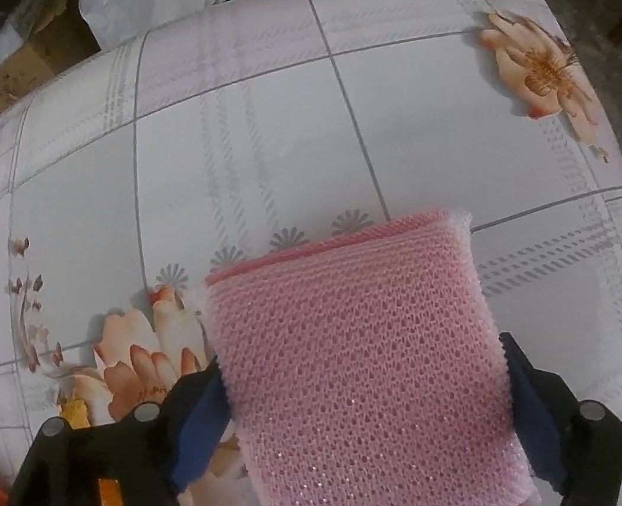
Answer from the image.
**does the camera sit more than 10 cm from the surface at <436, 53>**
yes

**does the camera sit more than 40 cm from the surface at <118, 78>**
no

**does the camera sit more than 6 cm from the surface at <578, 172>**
yes

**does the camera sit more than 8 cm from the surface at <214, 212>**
yes

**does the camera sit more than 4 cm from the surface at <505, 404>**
yes

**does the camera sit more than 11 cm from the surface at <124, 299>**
yes

